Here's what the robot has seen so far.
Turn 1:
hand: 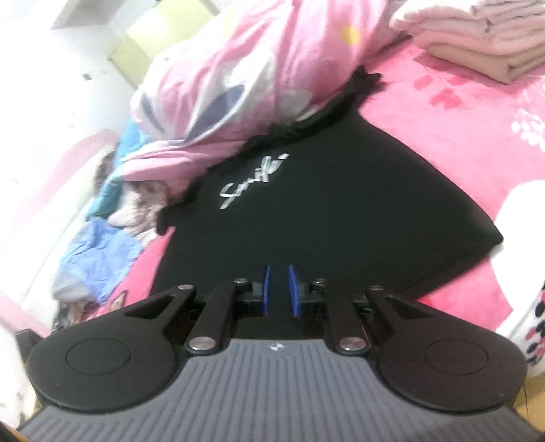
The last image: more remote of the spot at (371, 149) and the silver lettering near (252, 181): silver lettering near (252, 181)
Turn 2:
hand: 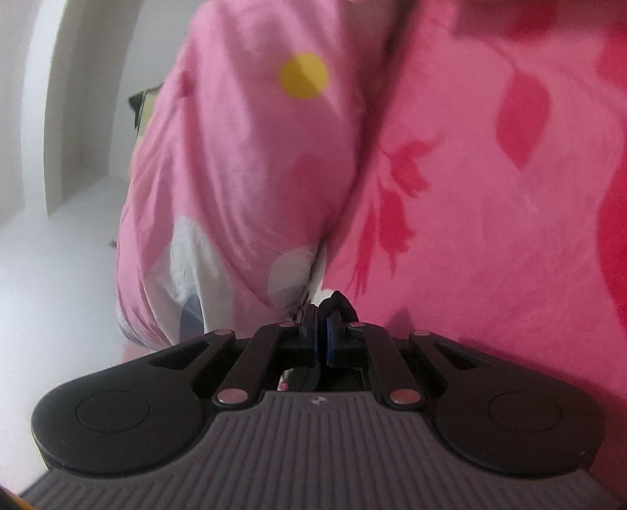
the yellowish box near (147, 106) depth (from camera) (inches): 70.3
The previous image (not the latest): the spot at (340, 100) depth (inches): 15.9
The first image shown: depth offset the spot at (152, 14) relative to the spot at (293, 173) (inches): 45.2
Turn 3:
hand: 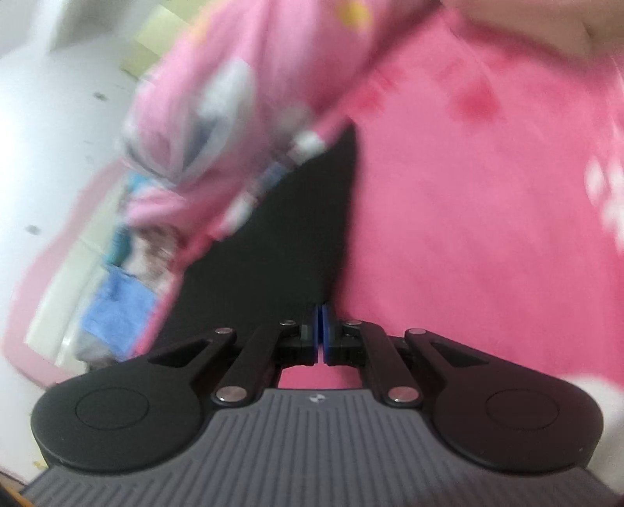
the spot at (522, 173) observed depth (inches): 4.9
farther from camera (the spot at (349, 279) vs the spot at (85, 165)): spot at (85, 165)
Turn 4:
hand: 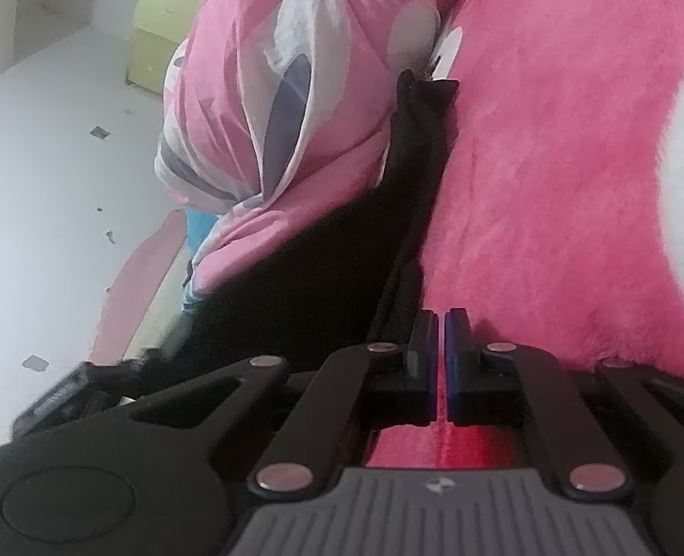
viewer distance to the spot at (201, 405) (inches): 3.3
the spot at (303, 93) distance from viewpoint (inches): 22.6
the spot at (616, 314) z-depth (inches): 3.8
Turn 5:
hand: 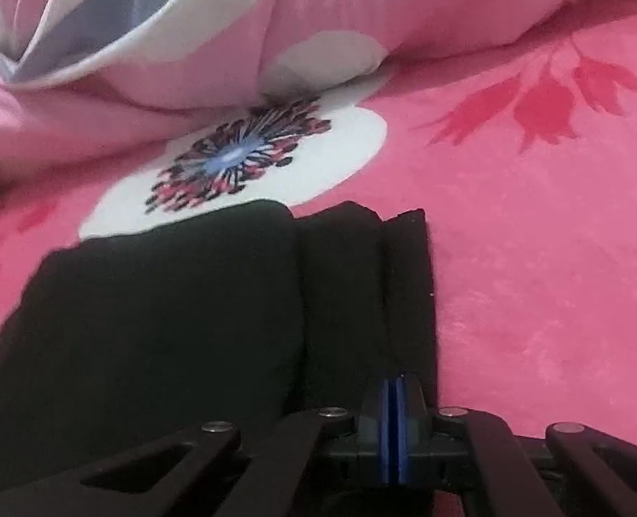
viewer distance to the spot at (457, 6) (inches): 12.1
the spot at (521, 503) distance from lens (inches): 2.4
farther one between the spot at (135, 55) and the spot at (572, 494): spot at (135, 55)
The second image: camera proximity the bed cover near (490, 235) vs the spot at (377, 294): bed cover near (490, 235)
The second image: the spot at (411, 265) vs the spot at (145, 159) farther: spot at (145, 159)
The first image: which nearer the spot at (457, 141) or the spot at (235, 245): spot at (457, 141)
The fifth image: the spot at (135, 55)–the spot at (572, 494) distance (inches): 14.7
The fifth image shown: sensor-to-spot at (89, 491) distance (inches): 2.6
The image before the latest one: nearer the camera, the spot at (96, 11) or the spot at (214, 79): spot at (214, 79)
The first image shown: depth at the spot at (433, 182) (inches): 7.8
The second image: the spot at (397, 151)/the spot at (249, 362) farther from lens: spot at (397, 151)
